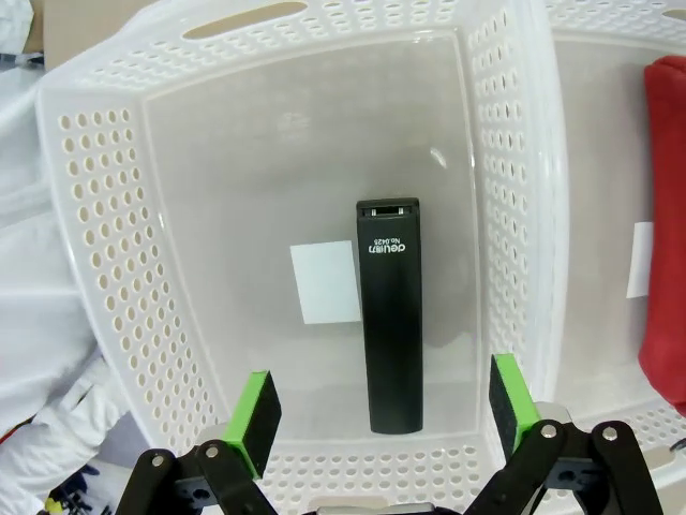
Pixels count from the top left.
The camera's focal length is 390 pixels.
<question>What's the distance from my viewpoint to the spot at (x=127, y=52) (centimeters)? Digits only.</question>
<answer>12.8</answer>
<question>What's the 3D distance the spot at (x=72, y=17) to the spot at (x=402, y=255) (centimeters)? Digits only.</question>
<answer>27.3</answer>
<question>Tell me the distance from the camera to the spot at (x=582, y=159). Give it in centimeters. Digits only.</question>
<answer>18.2</answer>
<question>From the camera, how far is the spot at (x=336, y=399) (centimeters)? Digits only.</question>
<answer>25.2</answer>
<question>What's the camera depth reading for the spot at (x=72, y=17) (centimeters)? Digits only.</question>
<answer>18.2</answer>
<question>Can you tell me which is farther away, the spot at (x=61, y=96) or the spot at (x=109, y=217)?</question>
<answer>spot at (x=109, y=217)</answer>
